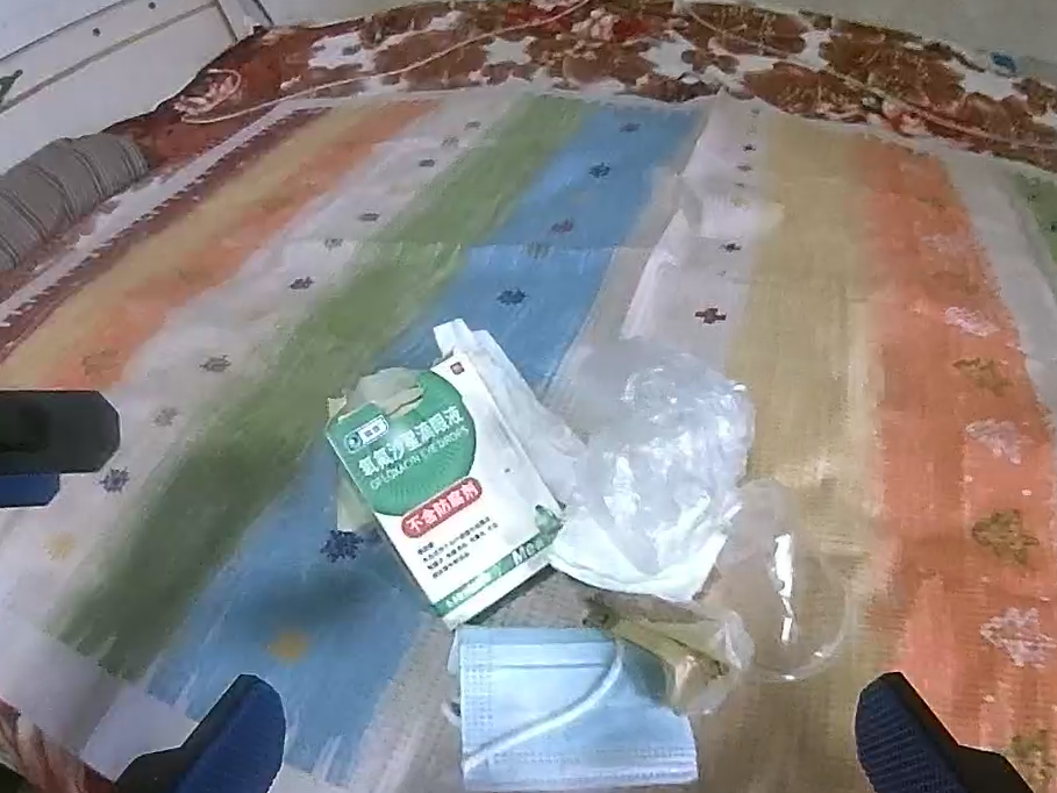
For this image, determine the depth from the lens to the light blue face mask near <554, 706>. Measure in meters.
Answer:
roughly 0.262 m
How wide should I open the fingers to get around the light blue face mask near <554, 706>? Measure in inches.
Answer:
roughly 3.1 in
